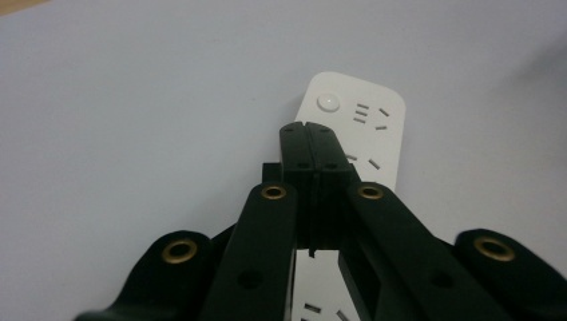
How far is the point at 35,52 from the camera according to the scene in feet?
0.792

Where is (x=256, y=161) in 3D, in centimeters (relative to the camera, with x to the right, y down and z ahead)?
(-1.9, 0.0, 20.2)

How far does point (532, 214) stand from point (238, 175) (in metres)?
0.203

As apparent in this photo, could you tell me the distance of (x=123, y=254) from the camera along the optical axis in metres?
0.164

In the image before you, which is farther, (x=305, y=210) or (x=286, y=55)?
(x=286, y=55)

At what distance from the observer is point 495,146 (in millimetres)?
225

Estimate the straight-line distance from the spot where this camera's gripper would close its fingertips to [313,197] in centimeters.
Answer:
3.1

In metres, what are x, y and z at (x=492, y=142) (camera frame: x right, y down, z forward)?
(0.165, -0.014, 0.227)

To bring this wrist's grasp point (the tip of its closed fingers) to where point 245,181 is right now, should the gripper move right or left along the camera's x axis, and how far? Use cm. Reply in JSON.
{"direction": "left", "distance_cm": 3.5}

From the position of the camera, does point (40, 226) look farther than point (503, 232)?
No

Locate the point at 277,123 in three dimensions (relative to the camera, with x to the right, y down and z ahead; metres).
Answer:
(-0.005, -0.028, 0.220)

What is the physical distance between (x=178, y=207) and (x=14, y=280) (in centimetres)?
8.9

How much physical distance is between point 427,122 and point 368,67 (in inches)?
2.82

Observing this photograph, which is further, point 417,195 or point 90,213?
point 417,195

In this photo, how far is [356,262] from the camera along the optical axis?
0.069 m

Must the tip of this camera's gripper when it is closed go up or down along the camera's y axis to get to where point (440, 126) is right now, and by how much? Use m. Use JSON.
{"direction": "up", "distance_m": 0.029}

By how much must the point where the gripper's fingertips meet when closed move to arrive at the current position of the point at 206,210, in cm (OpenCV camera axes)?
(-5.8, 2.9, 6.9)

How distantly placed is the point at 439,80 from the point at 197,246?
267 mm

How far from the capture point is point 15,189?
180 mm

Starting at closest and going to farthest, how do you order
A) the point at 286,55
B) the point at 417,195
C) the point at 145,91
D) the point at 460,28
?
the point at 417,195
the point at 145,91
the point at 286,55
the point at 460,28

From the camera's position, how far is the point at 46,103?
0.215m

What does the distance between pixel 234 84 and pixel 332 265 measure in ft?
0.529

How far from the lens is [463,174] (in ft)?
0.689

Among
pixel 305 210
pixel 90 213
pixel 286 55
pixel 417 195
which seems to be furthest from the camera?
pixel 286 55

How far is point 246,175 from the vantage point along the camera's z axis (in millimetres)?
195

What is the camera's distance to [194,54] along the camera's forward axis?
25.3 cm

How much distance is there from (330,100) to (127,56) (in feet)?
0.589
